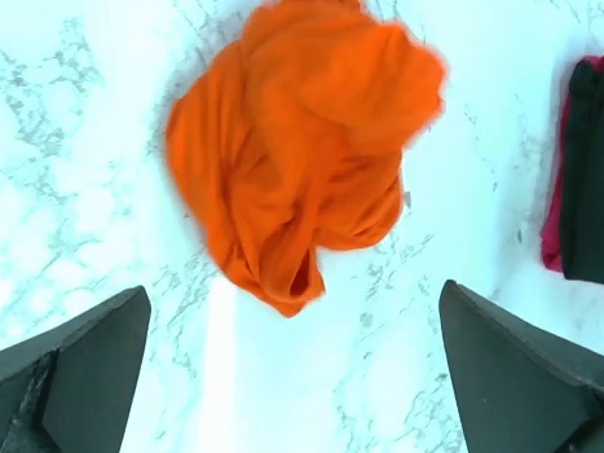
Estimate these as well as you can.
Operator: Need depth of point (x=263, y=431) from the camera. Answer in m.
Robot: 0.390 metres, roughly.
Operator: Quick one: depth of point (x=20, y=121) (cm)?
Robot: Estimated at 32.0 centimetres.
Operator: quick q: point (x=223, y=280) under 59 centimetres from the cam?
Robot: yes
